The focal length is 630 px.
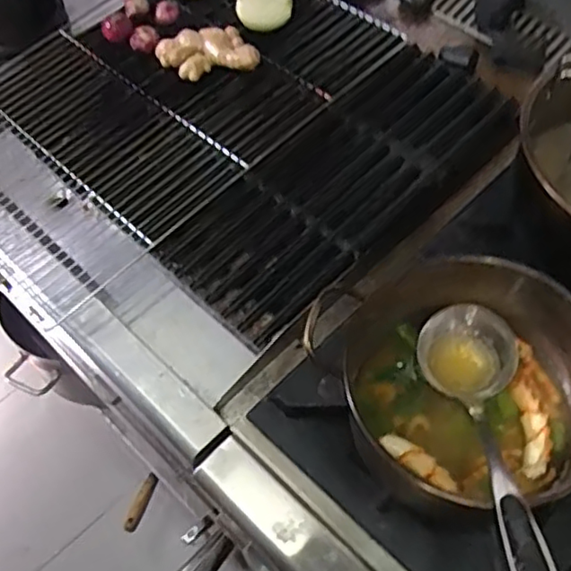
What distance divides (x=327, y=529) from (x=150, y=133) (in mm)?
531

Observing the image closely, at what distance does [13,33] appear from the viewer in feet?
3.848

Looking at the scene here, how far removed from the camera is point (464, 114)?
79.2 centimetres

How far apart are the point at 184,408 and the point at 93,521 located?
3.003 feet

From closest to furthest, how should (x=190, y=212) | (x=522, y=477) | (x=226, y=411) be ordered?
1. (x=522, y=477)
2. (x=226, y=411)
3. (x=190, y=212)

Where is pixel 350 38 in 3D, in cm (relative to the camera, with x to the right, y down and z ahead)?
(9.0, -34.3, 88.3)

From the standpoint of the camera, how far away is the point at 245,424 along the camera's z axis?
62.7 centimetres

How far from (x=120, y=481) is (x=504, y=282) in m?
1.137

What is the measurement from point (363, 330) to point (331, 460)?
0.419ft

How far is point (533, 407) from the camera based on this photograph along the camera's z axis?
568 millimetres

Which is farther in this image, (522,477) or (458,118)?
(458,118)

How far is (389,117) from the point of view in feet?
2.606

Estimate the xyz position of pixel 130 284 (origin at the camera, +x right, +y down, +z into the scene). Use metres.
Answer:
(-0.183, -0.001, 0.743)

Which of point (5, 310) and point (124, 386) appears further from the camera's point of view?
point (5, 310)

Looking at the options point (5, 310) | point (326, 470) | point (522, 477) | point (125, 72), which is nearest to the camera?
point (522, 477)

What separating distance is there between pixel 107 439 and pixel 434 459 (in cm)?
107.9

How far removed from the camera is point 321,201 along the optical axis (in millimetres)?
740

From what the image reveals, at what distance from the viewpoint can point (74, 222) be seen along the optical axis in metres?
0.792

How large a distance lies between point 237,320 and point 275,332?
50 mm

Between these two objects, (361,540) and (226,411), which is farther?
(226,411)

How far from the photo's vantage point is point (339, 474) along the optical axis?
23.22 inches

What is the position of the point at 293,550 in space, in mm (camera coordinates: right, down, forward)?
(7, 243, 565)

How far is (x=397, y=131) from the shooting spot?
30.81 inches
